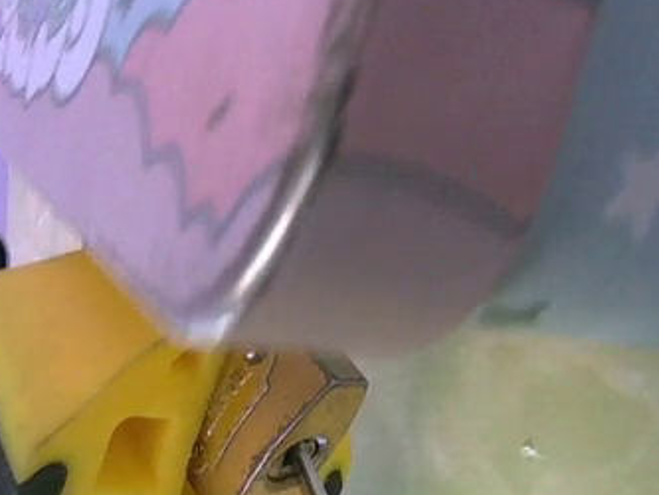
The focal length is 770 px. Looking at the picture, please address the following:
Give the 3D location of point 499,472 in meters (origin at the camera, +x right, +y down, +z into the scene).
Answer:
(0.032, 0.042, 0.140)

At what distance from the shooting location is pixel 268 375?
104 millimetres

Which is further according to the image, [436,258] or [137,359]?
[137,359]

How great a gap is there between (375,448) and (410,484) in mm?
15

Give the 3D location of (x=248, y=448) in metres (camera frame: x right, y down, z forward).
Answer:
(-0.011, 0.027, 0.103)

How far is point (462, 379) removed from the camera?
151 millimetres

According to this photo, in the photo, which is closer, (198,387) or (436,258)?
(436,258)

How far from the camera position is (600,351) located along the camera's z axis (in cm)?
12.2

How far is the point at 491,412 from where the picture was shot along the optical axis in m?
0.143

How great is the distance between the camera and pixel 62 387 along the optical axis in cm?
9.6

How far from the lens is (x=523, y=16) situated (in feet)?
0.159

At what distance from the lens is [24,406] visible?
0.094m

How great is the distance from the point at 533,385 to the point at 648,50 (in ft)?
0.294

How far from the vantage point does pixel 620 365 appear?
0.119 meters

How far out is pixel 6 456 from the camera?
92 millimetres

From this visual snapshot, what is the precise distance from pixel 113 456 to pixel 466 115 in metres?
0.073

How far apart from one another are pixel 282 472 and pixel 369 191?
0.068m

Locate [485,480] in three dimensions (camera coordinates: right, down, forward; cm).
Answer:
(3.0, 4.4, 14.3)

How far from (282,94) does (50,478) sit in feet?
0.214

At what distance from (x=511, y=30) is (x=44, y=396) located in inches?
2.88

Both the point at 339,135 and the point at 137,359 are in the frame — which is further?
the point at 137,359
